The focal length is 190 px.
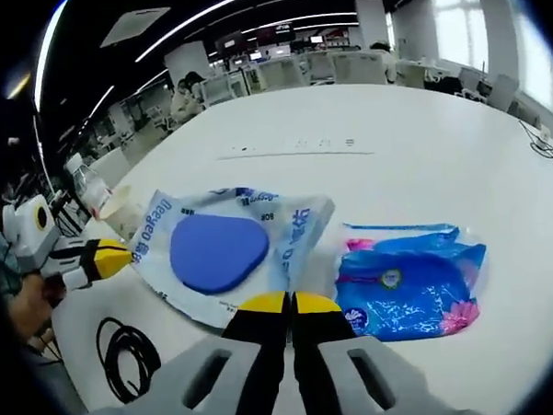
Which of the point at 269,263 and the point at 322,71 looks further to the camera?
the point at 322,71

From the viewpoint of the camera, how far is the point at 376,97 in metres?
0.470

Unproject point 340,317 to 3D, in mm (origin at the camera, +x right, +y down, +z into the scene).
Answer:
(30, 52, 77)

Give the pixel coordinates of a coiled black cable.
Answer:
(127, 349)

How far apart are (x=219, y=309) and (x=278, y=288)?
52 mm

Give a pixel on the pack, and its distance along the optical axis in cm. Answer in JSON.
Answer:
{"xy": [219, 252], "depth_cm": 16.0}

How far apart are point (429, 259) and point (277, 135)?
35.2 cm

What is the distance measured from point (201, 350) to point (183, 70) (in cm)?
634.0

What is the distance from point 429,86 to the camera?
4.386 feet

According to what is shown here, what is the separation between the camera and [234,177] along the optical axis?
308 mm

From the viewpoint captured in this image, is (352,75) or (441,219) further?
(352,75)

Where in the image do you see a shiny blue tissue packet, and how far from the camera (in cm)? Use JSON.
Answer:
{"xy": [408, 281], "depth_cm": 11.8}

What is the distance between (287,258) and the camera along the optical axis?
0.425ft

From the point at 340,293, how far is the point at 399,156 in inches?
9.15

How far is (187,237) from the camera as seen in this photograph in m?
0.189

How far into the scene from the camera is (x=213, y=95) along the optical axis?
93.28 inches

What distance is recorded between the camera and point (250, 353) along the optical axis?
5.4 cm

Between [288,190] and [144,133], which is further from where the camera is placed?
[144,133]

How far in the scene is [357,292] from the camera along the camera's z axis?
0.127m

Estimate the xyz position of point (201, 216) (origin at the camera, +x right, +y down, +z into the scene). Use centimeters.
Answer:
(-8.3, 1.0, 20.3)
